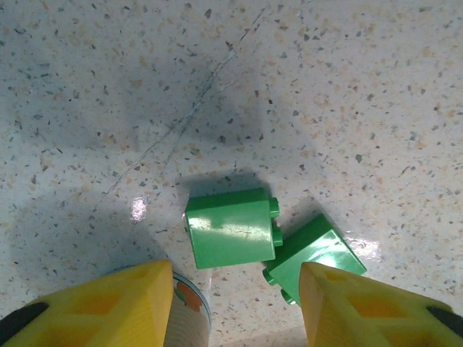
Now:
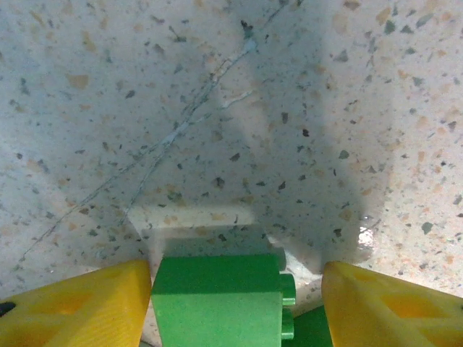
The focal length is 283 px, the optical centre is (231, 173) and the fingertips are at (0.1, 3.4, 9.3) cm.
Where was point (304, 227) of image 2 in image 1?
[280, 165]
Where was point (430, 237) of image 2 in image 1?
[362, 165]
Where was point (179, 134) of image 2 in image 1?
[195, 110]
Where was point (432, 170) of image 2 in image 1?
[351, 118]
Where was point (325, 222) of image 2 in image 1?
[292, 160]
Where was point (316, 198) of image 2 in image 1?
[284, 144]
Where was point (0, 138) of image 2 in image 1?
[88, 123]
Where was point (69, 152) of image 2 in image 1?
[129, 128]
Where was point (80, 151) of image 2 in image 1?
[136, 126]
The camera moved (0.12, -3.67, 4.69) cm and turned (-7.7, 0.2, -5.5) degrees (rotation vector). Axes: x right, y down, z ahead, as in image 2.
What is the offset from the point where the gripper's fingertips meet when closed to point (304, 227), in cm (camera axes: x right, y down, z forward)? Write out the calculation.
Same point in image 1: (280, 165)
Lens distortion: small
With the camera's turn undone = (280, 165) rotated by (7.7, -0.2, 5.5) degrees = (282, 131)
Shift in y = 131 − 227 = -96 px
Pixels from centre = 131 − 173 = -42 px
Depth = (focal length × move down − pixels from centre × move ahead) / shift = (283 × (-3.67) − (-42) × 4.69) / (-96) = (-1038.61 − (-196.98)) / (-96) = -841.63 / (-96) = 8.8 cm
Right of the camera = (x − centre x) × depth / focal length = (304 − 231) × 8.8 / 283 = 2.3 cm
Down from the camera = (y − centre y) × depth / focal length = (227 − 173) × 8.8 / 283 = 1.7 cm
From the fingertips = (right, down, depth) − fingertips = (2.3, 1.7, 8.8) − (0.1, 3.4, 9.3) = (2.2, -1.7, -0.5) cm
Between the fingers? maybe
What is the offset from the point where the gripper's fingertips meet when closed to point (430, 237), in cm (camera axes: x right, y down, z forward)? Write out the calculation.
Same point in image 1: (362, 165)
Lens distortion: small
With the camera's turn undone = (362, 165) rotated by (7.7, -0.2, 5.5) degrees = (364, 139)
Shift in y = 139 − 237 = -98 px
Pixels from centre = 139 − 173 = -34 px
Depth = (focal length × move down − pixels from centre × move ahead) / shift = (283 × (-3.67) − (-34) × 4.69) / (-98) = (-1038.61 − (-159.46)) / (-98) = -879.15 / (-98) = 9.0 cm
Right of the camera = (x − centre x) × depth / focal length = (430 − 231) × 9.0 / 283 = 6.3 cm
Down from the camera = (y − centre y) × depth / focal length = (237 − 173) × 9.0 / 283 = 2.0 cm
From the fingertips = (right, down, depth) − fingertips = (6.3, 2.0, 9.0) − (0.1, 3.4, 9.3) = (6.2, -1.4, -0.3) cm
Between the fingers? no
